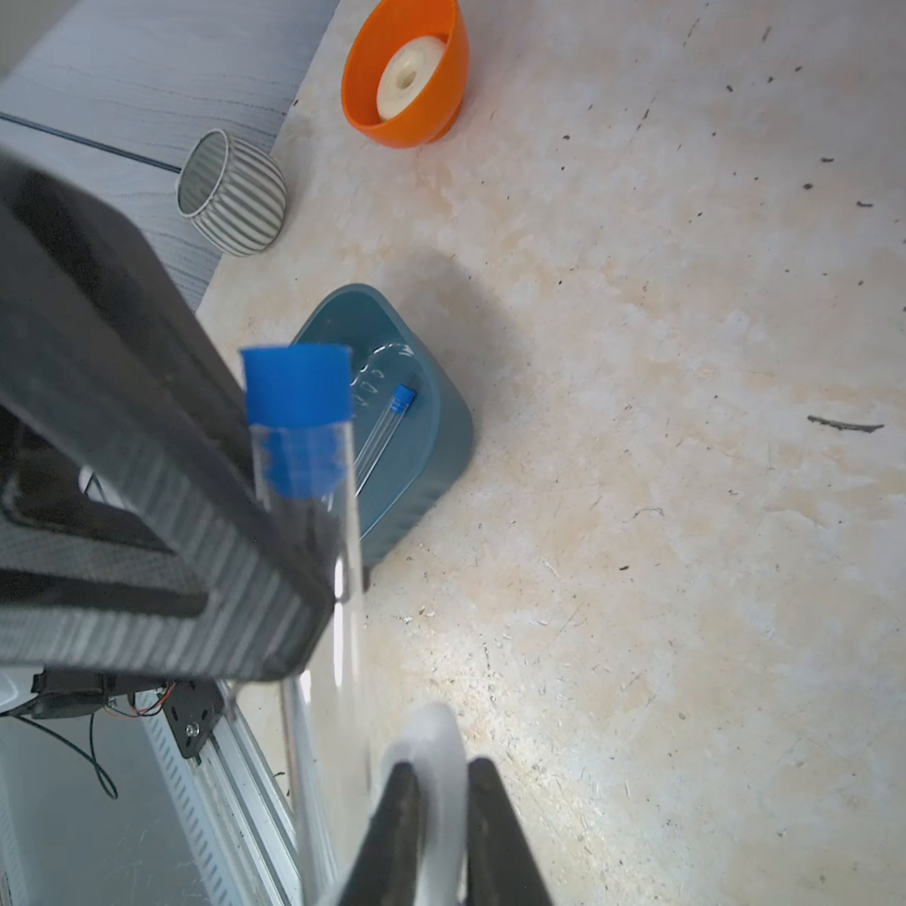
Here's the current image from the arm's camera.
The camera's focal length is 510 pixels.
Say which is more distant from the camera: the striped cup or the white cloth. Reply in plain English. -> That would be the striped cup.
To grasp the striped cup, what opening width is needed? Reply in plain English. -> The striped cup: about 4.3 inches.
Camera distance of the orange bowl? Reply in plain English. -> The camera is 15.3 inches from the orange bowl.
